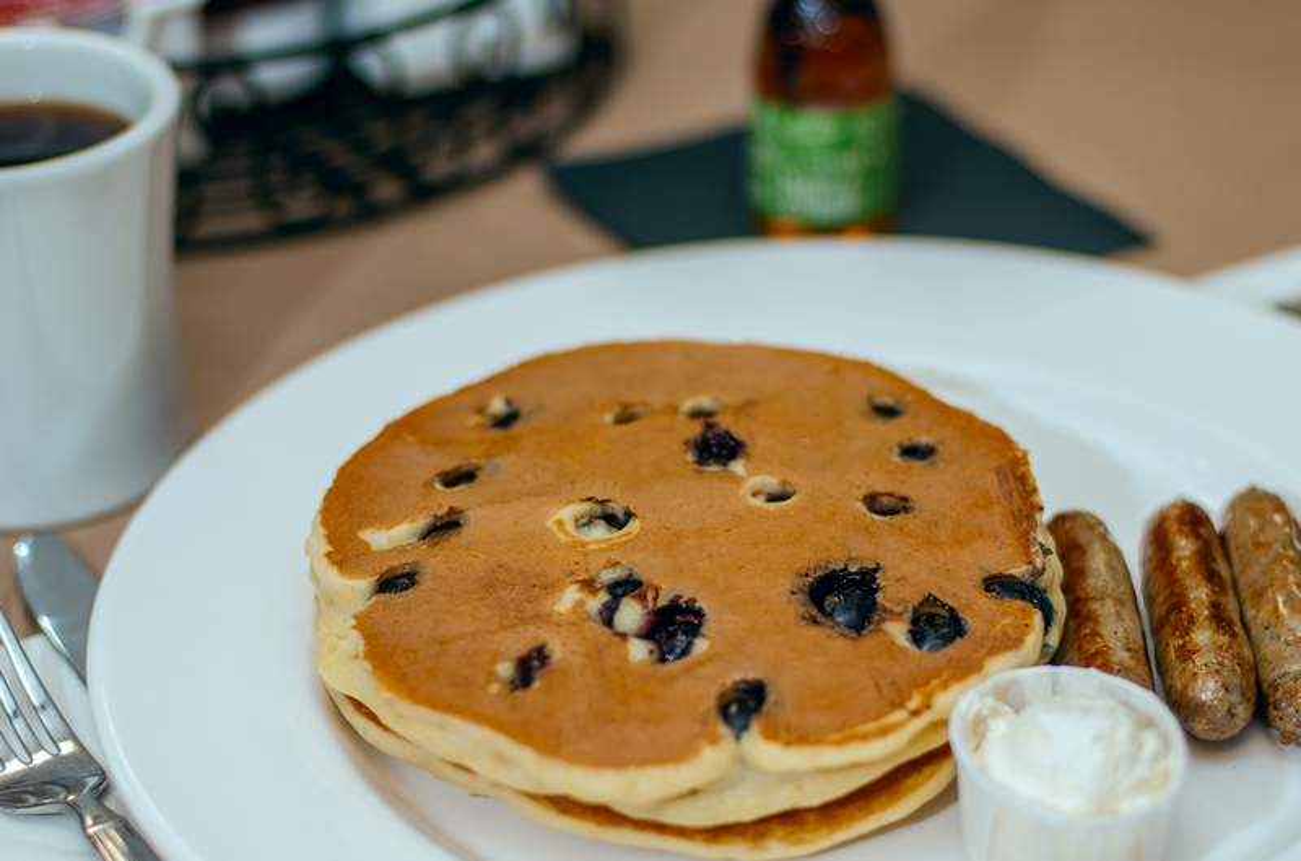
Operator: Which sits further from the lens, the whipped butter at [1072, 752] or the green bottle label at [823, 163]?
Robot: the green bottle label
Operator: Tell me the distance between the camera and the blueberry pancake at [680, 590]. Give it in m.
Robot: 0.385 metres
Operator: Check if the sausage link at [1197, 624] is closer to camera than the black napkin at [926, 191].
Robot: yep
Operator: camera to the surface at [1298, 272] distance pls
Give it in m.
Robot: 0.532 metres
Operator: Is the surface at [1064, 279] more remote from the camera than the surface at [799, 702]?
Robot: yep
Operator: Is the camera more than 0.4 metres away from the surface at [708, 269]?
Robot: yep
